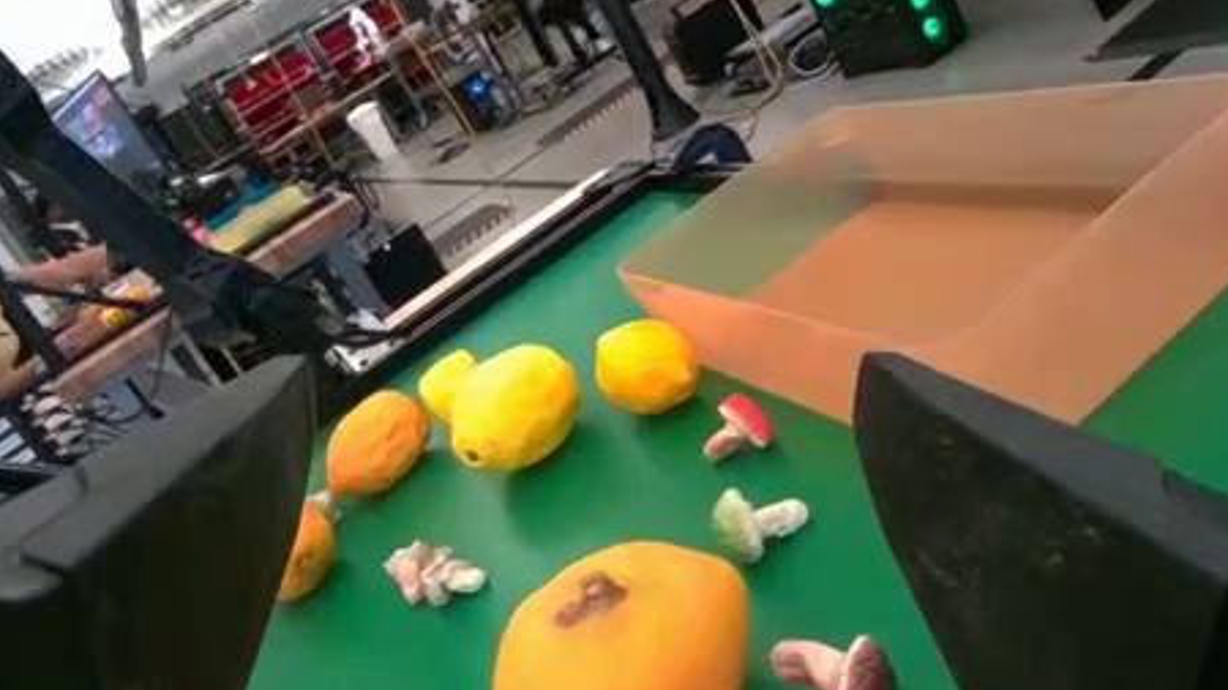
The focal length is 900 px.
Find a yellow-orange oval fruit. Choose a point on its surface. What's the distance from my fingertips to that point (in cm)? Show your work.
Where the fingertips would meet: pixel (585, 399), depth ≈ 10.9 cm
Yellow-orange oval fruit: pixel (623, 645), depth ≈ 27.1 cm
Forward = object depth - fingertip depth = 27.1 - 10.9 = 16.2 cm
Right of the fingertips ≈ 2.7 cm
Down from the fingertips ≈ 10.3 cm
Distance = sqrt(forward^2 + right^2 + down^2) = sqrt(16.2^2 + 2.7^2 + 10.3^2) = 19.4 cm
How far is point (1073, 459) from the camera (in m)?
0.076
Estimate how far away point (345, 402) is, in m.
0.780
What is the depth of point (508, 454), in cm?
49.2
